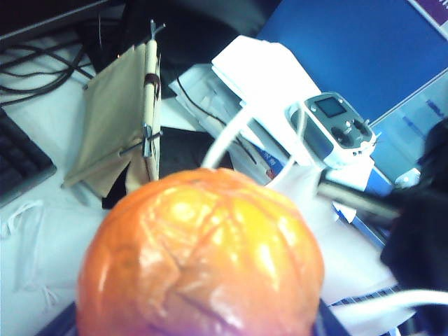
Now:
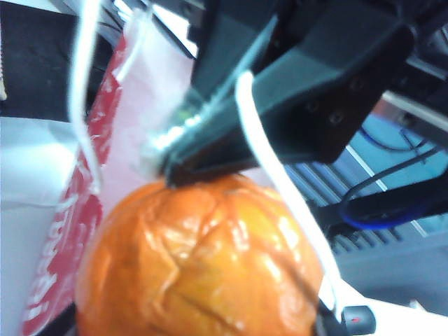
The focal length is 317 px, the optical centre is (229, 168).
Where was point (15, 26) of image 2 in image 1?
[166, 142]
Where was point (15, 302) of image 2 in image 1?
out of view
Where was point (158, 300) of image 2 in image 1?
moved
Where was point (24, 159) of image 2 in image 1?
hidden
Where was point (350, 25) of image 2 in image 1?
out of view
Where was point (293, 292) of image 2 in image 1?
moved
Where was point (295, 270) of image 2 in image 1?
moved
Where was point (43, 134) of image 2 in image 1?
hidden
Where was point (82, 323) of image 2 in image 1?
on the gripper
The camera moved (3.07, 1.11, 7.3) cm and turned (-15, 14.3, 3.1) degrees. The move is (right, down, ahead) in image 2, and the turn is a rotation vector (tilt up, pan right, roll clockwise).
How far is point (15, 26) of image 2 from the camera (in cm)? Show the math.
Same point in image 1: (166, 142)
Lens distortion: small
Corrected for the turn = (166, 142) rotated by (15, -14.3, -3.1) degrees = (66, 54)
Parallax in x = 66 - 15 = 51 px
Pixels from centre = 66 - 229 = -163 px
Depth = (focal length * move right - pixels from centre * move ahead) / parallax = (317 * 3.07 - (-163) * 7.3) / 51 = (973.19 - (-1189.9)) / 51 = 2163.09 / 51 = 42.4 cm
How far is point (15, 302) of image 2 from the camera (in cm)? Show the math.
Same point in image 1: out of view, so can't triangulate
Estimated depth ~ 31.5 cm
